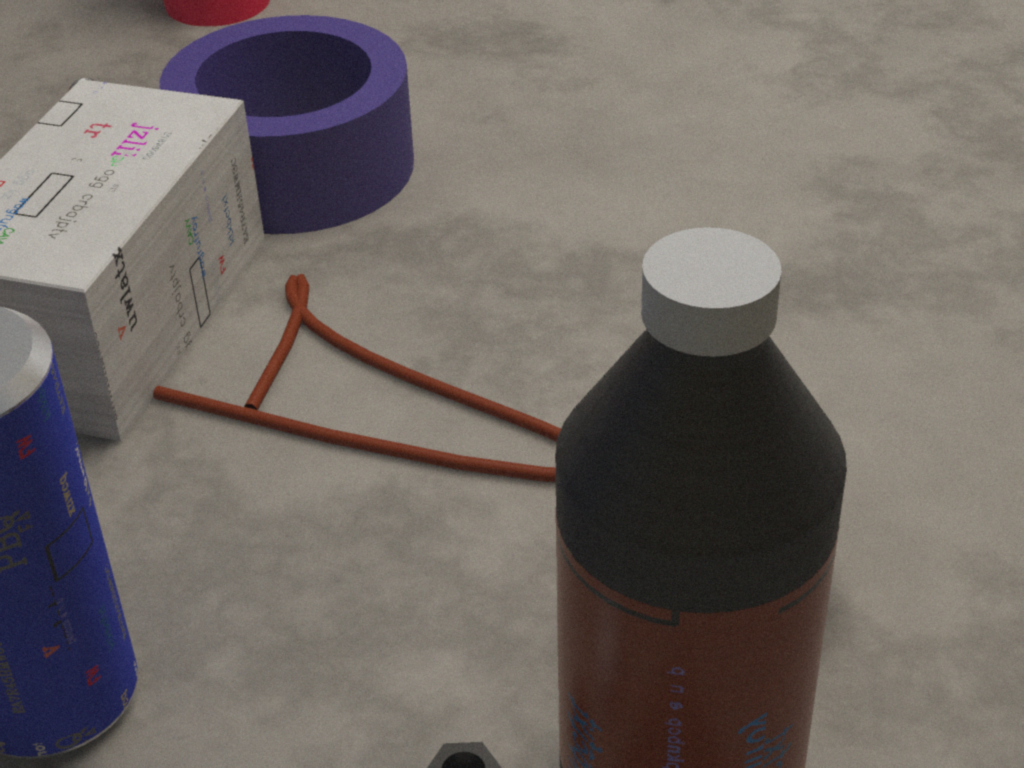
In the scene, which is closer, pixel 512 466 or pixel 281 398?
pixel 512 466

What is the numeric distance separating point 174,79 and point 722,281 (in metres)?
0.411

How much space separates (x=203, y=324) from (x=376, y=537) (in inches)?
5.54

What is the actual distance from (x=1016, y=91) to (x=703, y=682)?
1.542 ft

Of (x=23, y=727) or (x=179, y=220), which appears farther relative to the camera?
(x=179, y=220)

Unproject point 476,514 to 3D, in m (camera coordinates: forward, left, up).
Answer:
(0.552, 0.012, -0.045)

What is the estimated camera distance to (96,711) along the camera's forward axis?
47.3 cm

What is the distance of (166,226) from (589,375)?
0.544 feet

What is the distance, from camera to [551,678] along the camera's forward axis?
49.5cm

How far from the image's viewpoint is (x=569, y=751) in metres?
0.438

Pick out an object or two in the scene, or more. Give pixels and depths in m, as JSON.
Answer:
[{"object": "bottle", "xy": [695, 528], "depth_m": 0.358}, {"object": "box", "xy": [126, 236], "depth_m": 0.566}]

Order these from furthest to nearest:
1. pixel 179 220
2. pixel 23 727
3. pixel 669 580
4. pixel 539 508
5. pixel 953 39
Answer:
pixel 953 39 > pixel 179 220 > pixel 539 508 > pixel 23 727 > pixel 669 580

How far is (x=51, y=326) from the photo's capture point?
1.829ft

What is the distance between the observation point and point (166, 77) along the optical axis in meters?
0.695

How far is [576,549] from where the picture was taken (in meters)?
0.382

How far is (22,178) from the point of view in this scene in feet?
1.960

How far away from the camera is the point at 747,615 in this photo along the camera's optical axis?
14.68 inches

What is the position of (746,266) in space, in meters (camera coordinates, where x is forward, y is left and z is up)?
(0.350, -0.051, 0.025)
